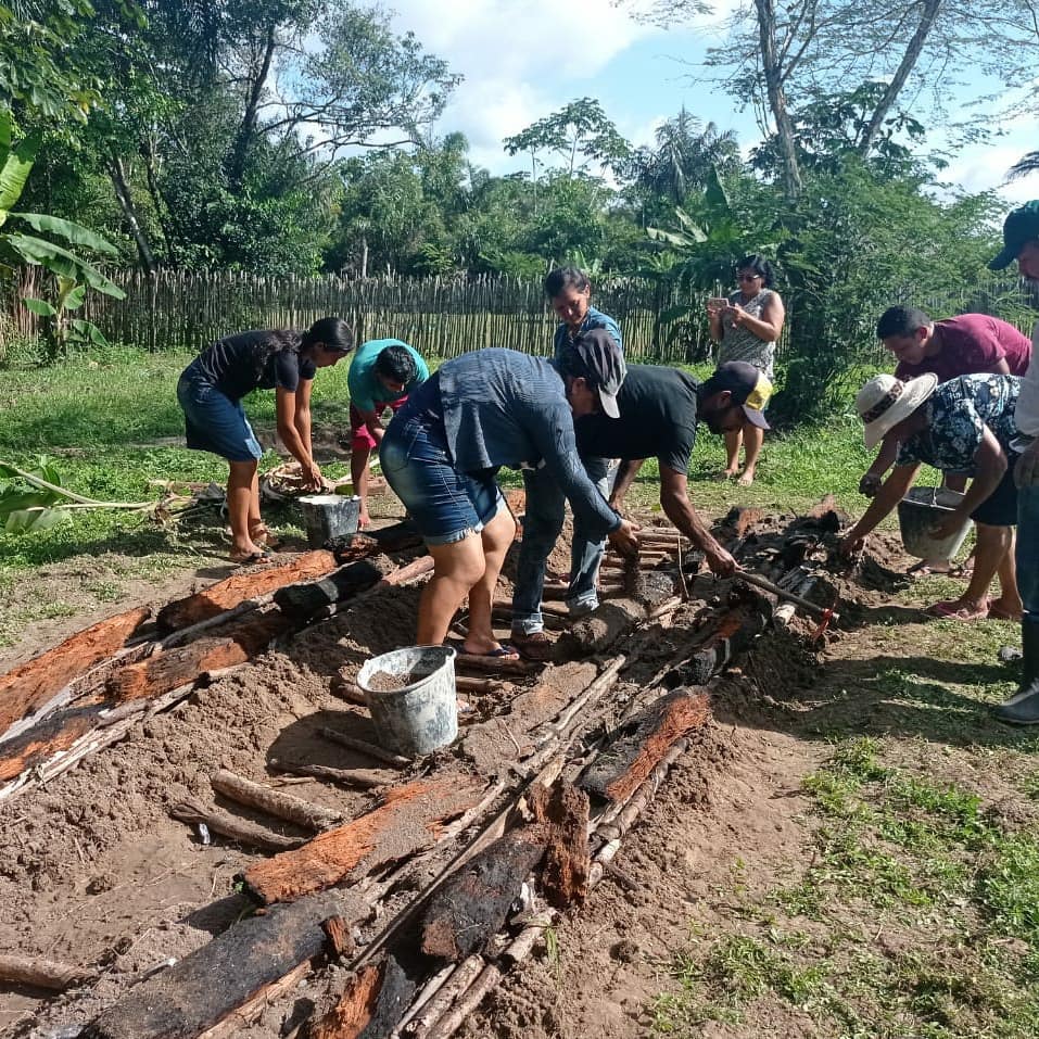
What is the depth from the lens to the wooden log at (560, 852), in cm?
280.5
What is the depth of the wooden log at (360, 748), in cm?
384.6
